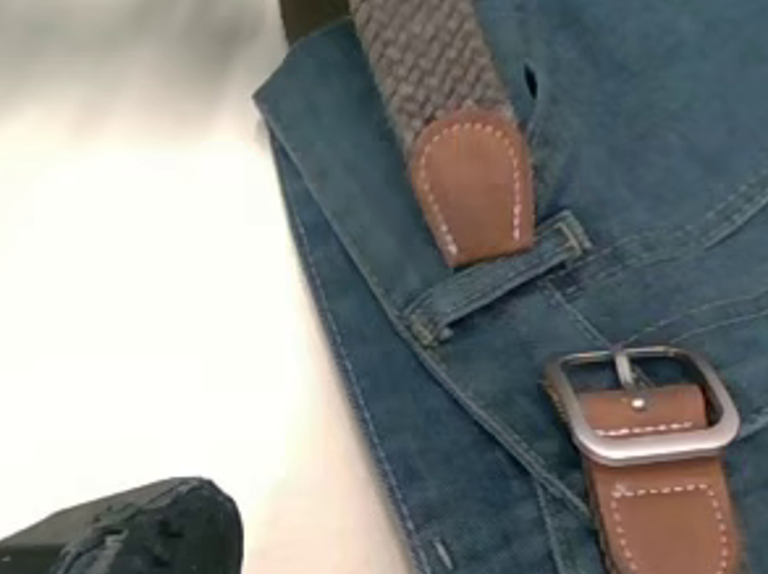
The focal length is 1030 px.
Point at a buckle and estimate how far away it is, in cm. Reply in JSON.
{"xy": [714, 436], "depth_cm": 22.9}
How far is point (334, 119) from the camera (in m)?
0.31
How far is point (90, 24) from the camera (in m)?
0.37
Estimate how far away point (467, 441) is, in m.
0.26
